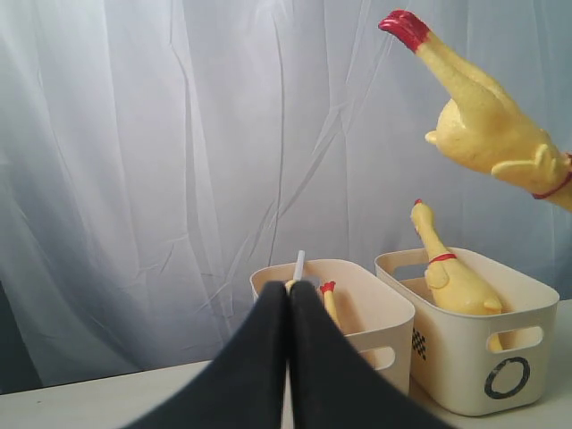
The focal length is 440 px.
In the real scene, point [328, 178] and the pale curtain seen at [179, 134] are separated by 29 centimetres, point to point.
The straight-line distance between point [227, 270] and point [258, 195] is 16 centimetres.
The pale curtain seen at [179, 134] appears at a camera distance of 77 centimetres.
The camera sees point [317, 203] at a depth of 84 centimetres.
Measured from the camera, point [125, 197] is 78 centimetres away.
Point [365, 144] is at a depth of 83 centimetres.
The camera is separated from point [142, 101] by 75 centimetres.
